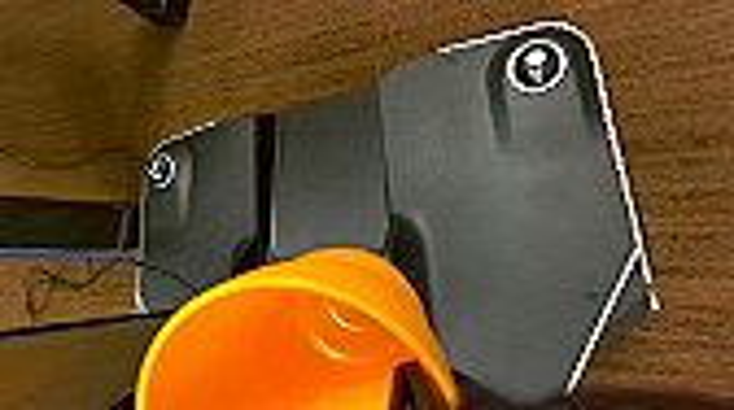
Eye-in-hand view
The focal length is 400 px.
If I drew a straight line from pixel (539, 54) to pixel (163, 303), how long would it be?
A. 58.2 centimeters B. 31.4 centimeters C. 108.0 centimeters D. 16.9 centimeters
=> A.
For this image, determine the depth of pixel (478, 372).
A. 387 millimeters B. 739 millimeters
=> A.
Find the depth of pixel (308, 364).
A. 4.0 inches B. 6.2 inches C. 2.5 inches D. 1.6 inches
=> B.
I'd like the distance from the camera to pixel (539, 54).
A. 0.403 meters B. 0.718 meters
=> A.
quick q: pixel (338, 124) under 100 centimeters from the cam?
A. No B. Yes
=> B.
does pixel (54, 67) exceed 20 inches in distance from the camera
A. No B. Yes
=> B.
